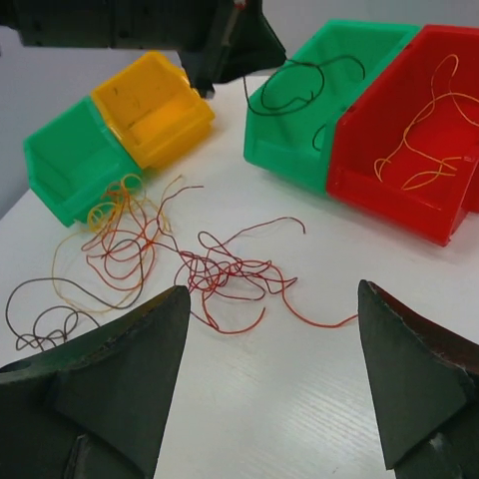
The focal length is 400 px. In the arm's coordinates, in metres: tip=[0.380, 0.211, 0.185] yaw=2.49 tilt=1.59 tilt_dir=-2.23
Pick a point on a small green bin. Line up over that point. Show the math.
Small green bin: at (289, 134)
Where the gripper would land: (368, 419)
Error right in the picture ≈ -0.038 m
Error up in the picture ≈ 0.308 m
Picture right, in the arm's axes = (cos(yaw), sin(yaw)) = (cos(2.49), sin(2.49)) = (-0.795, 0.606)
Picture up, in the arm's axes = (-sin(yaw), cos(yaw)) = (-0.606, -0.795)
Move = error right × picture right + error up × picture up = -0.038 × (-0.795, 0.606) + 0.308 × (-0.606, -0.795) = (-0.156, -0.268) m
New position = tip + move = (0.380, 0.211) + (-0.156, -0.268) = (0.224, -0.057) m
Length of the move = √((-0.156)² + (-0.268)²) = 0.310 m
Lined up to begin with (within 0.02 m)? 0.310 ≥ 0.02, so no
